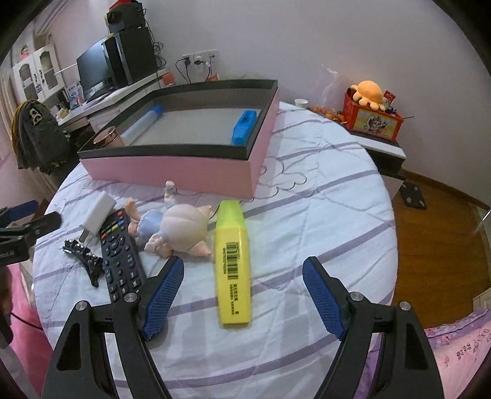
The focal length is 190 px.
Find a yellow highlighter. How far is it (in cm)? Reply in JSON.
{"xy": [232, 268], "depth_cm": 13.0}
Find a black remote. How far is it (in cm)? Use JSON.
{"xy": [123, 270], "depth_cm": 13.4}
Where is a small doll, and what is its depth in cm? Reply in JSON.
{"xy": [178, 227], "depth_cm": 13.6}
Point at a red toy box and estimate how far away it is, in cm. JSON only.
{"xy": [362, 119], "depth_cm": 75.1}
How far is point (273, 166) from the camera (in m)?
0.210
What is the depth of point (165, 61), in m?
0.902
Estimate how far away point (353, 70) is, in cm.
69.8
